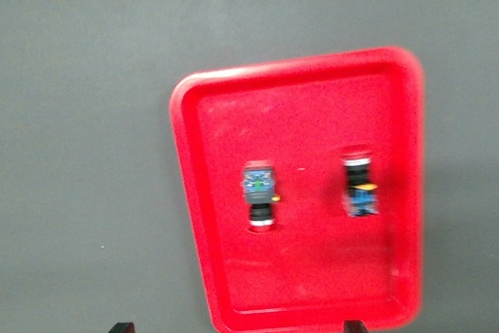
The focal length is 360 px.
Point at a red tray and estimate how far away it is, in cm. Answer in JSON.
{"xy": [327, 268], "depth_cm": 45.8}
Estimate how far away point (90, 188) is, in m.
0.434
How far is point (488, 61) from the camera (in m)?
0.376
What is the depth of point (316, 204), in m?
0.432
